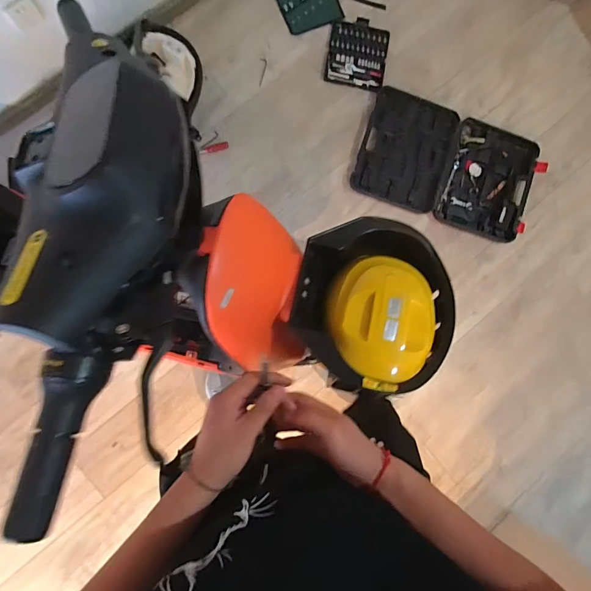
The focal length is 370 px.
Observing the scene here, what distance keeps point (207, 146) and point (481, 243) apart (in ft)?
3.556

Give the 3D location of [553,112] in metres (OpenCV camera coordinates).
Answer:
(1.033, -0.732, 1.502)

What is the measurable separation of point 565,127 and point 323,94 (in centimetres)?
98.5

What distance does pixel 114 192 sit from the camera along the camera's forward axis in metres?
0.310

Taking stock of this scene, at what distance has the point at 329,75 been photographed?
1378mm

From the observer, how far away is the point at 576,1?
1.517 meters

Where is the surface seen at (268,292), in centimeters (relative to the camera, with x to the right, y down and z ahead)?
(-4.4, -0.5, 61.1)

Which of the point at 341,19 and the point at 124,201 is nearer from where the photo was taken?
the point at 124,201

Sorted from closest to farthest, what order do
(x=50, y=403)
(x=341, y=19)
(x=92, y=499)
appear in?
(x=50, y=403) → (x=92, y=499) → (x=341, y=19)

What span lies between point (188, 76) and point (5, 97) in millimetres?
579

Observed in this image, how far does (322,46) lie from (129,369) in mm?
1360

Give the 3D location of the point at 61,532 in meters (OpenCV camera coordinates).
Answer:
(-0.765, 0.775, 1.225)

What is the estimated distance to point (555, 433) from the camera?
150.2 cm

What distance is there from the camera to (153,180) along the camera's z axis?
0.336m

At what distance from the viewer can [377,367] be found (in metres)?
0.603

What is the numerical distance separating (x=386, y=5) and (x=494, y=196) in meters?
0.819

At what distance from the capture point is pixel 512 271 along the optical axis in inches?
57.89

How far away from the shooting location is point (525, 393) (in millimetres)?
1485

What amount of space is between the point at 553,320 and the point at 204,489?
5.397 ft

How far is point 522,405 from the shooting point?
4.855ft

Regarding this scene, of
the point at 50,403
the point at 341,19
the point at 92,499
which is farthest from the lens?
the point at 341,19

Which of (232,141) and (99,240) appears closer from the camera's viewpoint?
(99,240)

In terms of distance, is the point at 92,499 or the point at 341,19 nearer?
the point at 92,499
